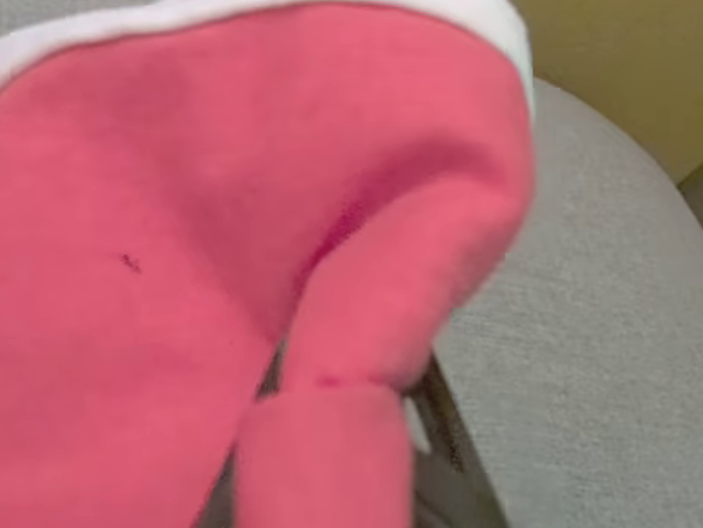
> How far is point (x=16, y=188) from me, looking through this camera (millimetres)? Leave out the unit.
170
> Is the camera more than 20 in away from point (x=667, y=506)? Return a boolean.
false
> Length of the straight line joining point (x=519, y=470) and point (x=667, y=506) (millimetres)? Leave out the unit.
50
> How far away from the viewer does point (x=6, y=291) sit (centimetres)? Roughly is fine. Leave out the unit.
16
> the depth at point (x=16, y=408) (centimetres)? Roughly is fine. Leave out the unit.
16
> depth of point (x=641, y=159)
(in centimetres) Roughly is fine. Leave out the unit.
35
